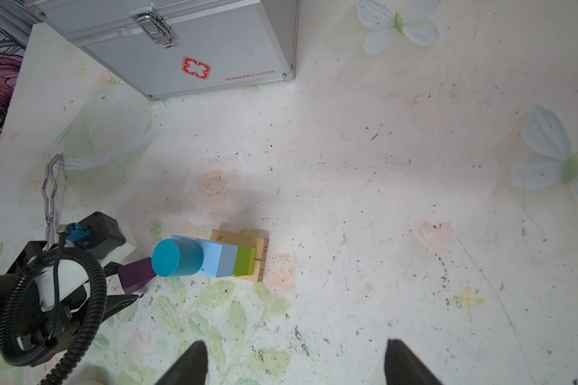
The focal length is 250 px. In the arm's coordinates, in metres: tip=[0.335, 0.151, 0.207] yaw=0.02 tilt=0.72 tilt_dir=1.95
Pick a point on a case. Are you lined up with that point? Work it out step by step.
Case: pixel (194, 49)
Going straight down, the gripper lands at: (347, 294)
Offset right in the image ~ -0.161 m
Offset up in the image ~ 0.271 m
Image right, in the arm's axes = (cos(yaw), sin(yaw)) = (cos(0.02), sin(0.02)) = (1.000, 0.020)
Image up, in the arm's axes = (-sin(yaw), cos(yaw)) = (-0.020, 1.000)
Move = offset right * image right + offset up * image up = -0.161 * (1.000, 0.020) + 0.271 * (-0.020, 1.000) = (-0.166, 0.268) m
Goal = tip + move = (0.335, 0.151) + (-0.166, 0.268) = (0.169, 0.419) m
Length of the move = sqrt((-0.166)**2 + 0.268**2) = 0.315 m
Lined up (within 0.02 m)? 0.315 >= 0.02, so no
